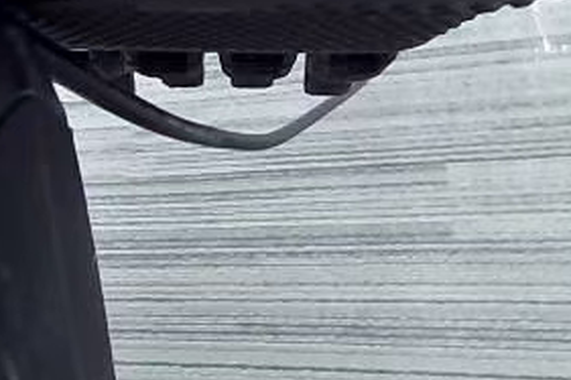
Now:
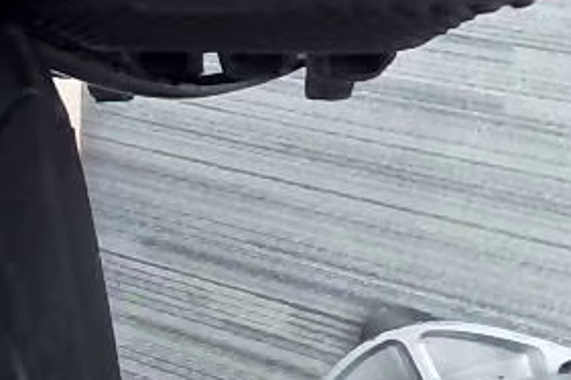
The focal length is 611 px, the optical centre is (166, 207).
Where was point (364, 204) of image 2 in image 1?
[337, 374]
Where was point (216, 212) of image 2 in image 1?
out of view
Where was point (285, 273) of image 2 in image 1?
out of view
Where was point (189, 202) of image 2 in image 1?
out of view
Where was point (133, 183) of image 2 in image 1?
out of view
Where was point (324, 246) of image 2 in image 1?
out of view
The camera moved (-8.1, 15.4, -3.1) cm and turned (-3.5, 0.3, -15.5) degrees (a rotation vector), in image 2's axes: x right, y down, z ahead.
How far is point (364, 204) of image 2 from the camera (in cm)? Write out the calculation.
In image 1: (337, 374)
Lens distortion: small
Corrected for the turn = (337, 374) rotated by (3.5, -0.3, 15.5) degrees = (286, 373)
Shift in y = 373 − 204 = 169 px
Pixels from centre = 373 − 207 = 166 px
Depth = (focal length × move down − pixels from centre × move ahead) / shift = (611 × 15.4 − 166 × (-3.1)) / 169 = (9409.4 − (-514.6)) / 169 = 9924 / 169 = 58.7 cm
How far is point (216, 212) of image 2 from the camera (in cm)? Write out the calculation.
In image 1: out of view, so can't triangulate
Depth by eye ≈ 61.1 cm
